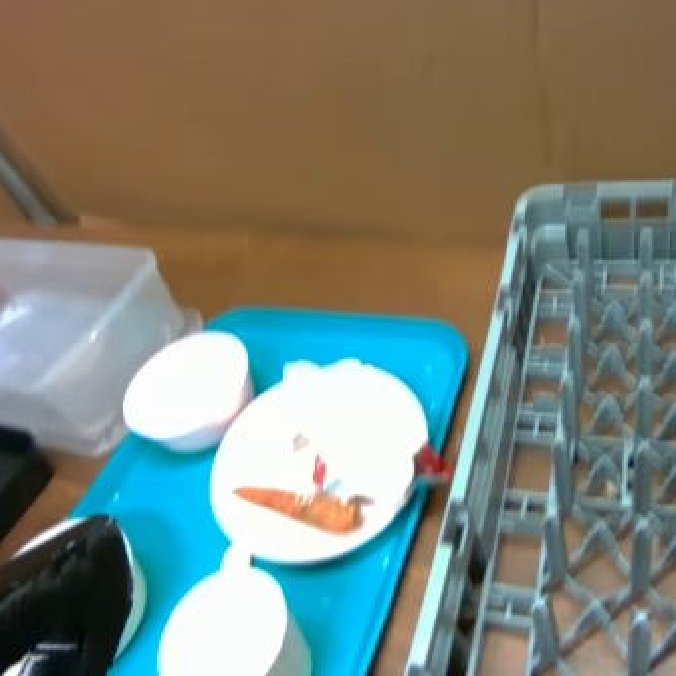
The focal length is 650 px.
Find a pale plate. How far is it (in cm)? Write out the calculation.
Position in the image: (347, 407)
Opposite edges: (259, 558), (376, 370)
Size in pixels = √((376 − 259)² + (558 − 370)²) = 221 px
Actual size ≈ 18.0 cm
Distance from the camera = focal length × actual size / size in pixels = 650 × 18.0 / 221 = 52.9 cm
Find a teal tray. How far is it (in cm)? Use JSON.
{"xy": [149, 490], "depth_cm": 57.1}
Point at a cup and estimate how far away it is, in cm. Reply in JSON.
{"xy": [232, 633], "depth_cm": 38.6}
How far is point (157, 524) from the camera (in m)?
0.543
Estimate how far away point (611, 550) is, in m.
0.434
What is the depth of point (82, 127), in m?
0.829
